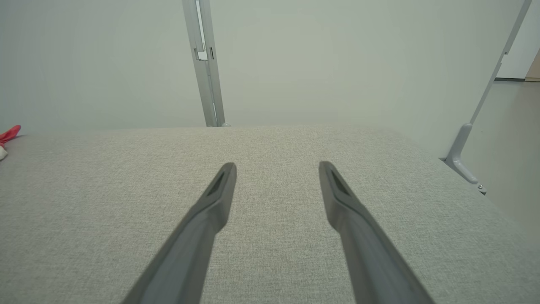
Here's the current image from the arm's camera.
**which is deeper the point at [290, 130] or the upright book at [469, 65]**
I don't see any upright book in this image.

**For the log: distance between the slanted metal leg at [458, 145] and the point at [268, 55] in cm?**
around 85.6 centimetres

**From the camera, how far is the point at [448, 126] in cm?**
around 81.0 centimetres

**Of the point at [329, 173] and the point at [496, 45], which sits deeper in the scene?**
the point at [496, 45]

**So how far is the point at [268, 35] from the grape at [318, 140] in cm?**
I don't see any grape in this image.

